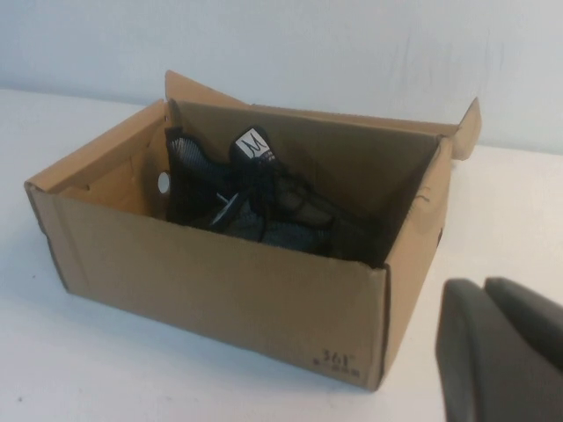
The estimated depth of the shoe at column 265, row 207 from the camera is 49.3 cm.
Of the spot at pixel column 79, row 86 and the pale wall at column 352, row 53, the one in front from the camera's view is the pale wall at column 352, row 53.
Measured from the camera, the box at column 212, row 277 is 42.4 cm away.
Looking at the spot at pixel column 236, row 51 and the spot at pixel column 43, row 66, the camera sits closer to the spot at pixel column 236, row 51.
The distance between the lens and the spot at pixel column 260, row 157 is 52.8 cm.
